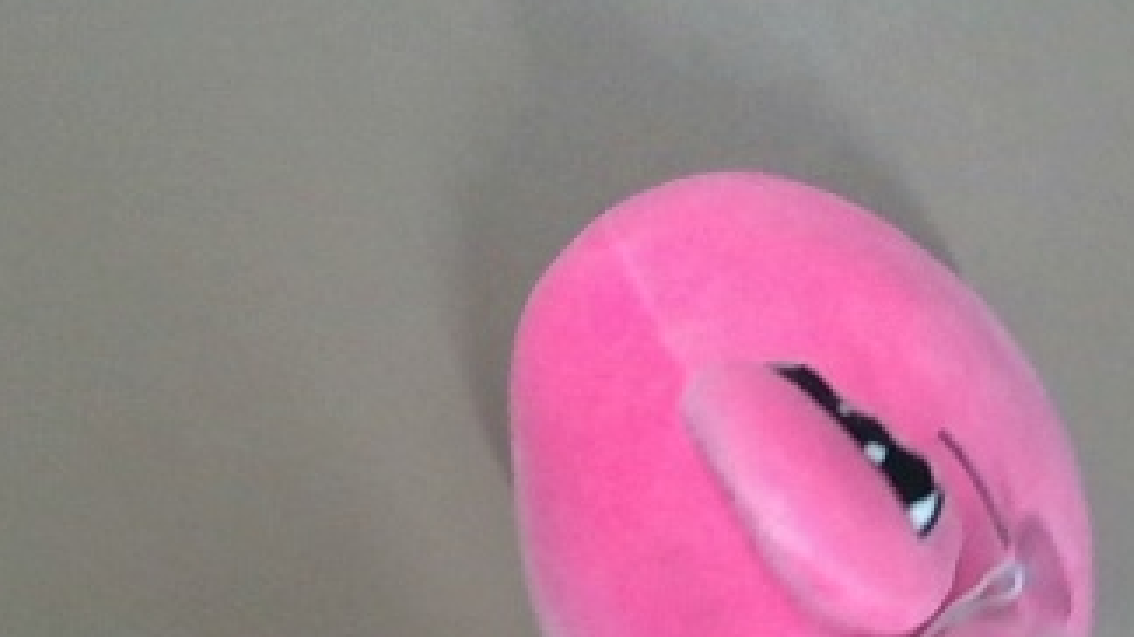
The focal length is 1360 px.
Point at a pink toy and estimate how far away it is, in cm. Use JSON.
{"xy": [796, 481], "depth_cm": 22.9}
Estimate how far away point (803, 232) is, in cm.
29.6
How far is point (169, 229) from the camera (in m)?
0.394
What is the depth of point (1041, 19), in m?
0.372
